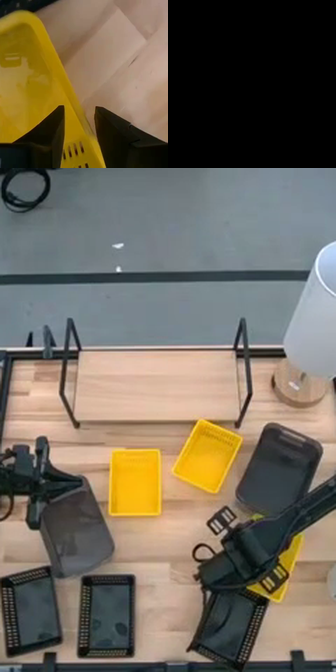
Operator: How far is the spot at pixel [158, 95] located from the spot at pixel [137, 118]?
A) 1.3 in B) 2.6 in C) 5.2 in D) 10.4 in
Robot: A) 1.3 in
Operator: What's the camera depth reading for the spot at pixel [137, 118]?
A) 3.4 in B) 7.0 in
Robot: B) 7.0 in
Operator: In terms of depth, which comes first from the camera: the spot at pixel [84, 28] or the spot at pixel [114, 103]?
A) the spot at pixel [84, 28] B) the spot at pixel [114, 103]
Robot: A) the spot at pixel [84, 28]
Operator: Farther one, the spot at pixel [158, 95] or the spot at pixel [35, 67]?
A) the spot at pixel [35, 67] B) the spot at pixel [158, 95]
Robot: B) the spot at pixel [158, 95]
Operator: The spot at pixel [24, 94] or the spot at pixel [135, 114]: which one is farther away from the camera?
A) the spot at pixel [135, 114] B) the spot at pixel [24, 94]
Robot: A) the spot at pixel [135, 114]
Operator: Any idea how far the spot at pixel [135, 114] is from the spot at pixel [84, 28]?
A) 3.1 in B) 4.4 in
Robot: B) 4.4 in
